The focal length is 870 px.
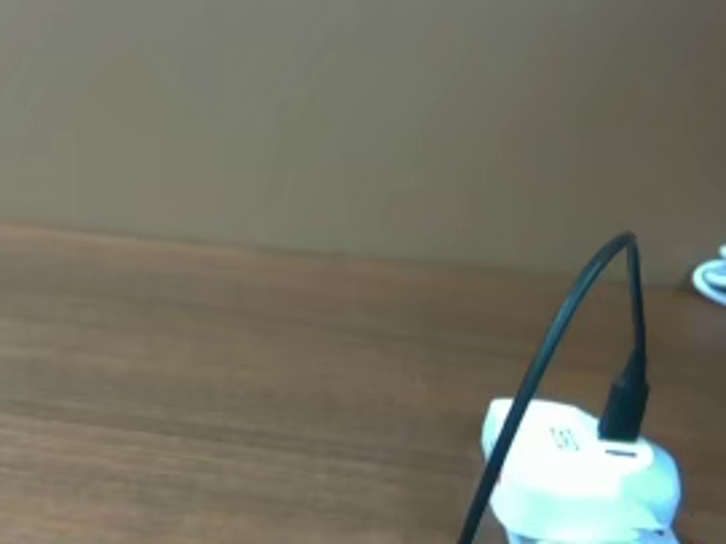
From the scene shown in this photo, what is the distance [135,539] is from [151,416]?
89 millimetres

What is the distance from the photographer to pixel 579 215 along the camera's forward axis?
659 millimetres

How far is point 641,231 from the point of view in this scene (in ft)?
2.194

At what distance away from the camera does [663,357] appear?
58.0cm

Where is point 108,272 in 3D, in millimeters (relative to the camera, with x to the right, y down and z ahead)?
(-172, 0, 569)

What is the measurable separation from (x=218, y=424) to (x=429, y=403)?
12.0cm

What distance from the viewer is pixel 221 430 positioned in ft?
1.422

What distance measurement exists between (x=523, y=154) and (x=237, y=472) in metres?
0.335

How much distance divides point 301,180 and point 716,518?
0.335 metres

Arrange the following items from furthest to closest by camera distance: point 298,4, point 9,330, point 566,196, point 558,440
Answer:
point 566,196, point 298,4, point 9,330, point 558,440

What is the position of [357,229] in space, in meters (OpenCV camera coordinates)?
(-0.006, -0.032, 0.647)

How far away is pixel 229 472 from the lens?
40.4cm

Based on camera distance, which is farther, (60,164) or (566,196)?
(566,196)

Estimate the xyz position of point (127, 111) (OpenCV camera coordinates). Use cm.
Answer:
(-16.5, -11.3, 59.2)

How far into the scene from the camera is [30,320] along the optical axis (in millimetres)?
499

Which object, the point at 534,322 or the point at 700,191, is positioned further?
the point at 700,191

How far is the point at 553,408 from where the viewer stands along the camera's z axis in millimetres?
390

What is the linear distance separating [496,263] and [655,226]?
0.113 m

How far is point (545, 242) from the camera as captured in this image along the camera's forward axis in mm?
665

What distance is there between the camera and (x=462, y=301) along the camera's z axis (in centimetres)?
61.0

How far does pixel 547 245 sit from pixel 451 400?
21.3cm

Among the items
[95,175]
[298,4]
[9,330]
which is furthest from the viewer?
[95,175]

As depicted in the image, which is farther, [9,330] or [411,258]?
[411,258]
